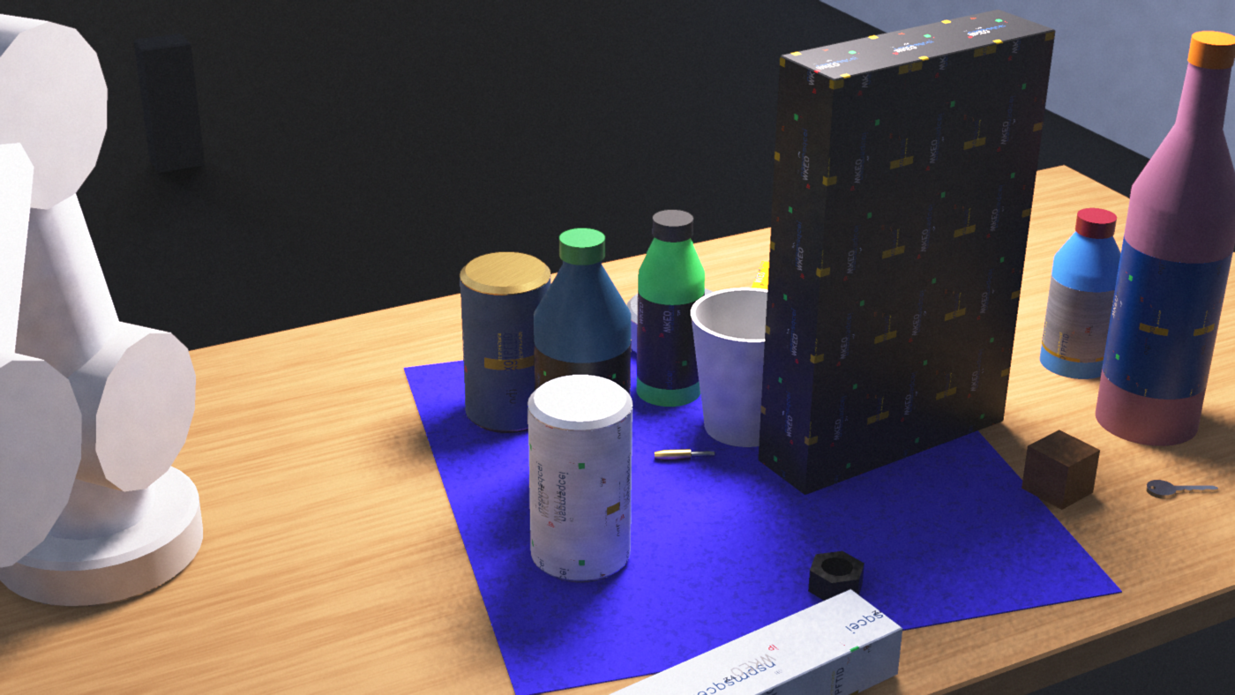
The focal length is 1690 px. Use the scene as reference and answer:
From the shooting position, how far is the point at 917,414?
1225 mm

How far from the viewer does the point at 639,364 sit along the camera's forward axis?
1303mm

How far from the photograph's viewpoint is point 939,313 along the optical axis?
3.915 feet

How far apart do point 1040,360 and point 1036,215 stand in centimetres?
30.0

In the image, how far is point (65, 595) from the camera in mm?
1067

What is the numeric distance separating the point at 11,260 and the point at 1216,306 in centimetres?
81.8

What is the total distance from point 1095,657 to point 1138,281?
0.957 feet

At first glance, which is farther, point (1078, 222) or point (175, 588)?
point (1078, 222)

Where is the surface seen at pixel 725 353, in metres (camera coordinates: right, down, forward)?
(0.077, 0.004, 1.206)

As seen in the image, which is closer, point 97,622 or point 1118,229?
point 97,622

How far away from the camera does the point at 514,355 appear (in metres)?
1.231

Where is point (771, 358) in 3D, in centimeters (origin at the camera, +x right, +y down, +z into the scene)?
(10.8, 0.8, 118.5)

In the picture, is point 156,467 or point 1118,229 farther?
point 1118,229

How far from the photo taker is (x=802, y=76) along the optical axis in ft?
3.524

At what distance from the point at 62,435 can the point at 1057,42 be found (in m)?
3.881

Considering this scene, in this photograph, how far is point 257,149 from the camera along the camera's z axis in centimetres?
415.3

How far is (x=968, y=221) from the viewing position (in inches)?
46.07
